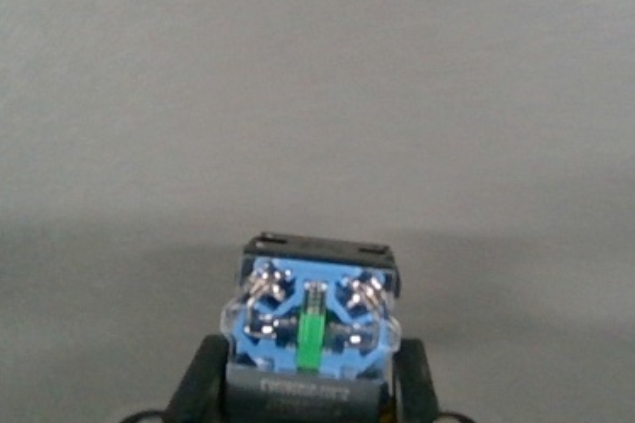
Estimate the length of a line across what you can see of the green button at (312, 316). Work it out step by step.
Real span ≈ 1.8 cm
Endpoints: (306, 370), (316, 283)
Span in pixels = sqrt((316 - 306)^2 + (370 - 283)^2) = 88 px
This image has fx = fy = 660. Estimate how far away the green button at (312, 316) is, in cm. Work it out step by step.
Distance from the camera = focal length * real span / span in pixels = 660 * 1.8 / 88 = 13.5 cm
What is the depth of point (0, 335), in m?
0.231
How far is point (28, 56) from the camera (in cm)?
22.1
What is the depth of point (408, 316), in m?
0.226
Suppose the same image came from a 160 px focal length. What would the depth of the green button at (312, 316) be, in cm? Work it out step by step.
Distance from the camera = focal length * real span / span in pixels = 160 * 1.8 / 88 = 3.3 cm
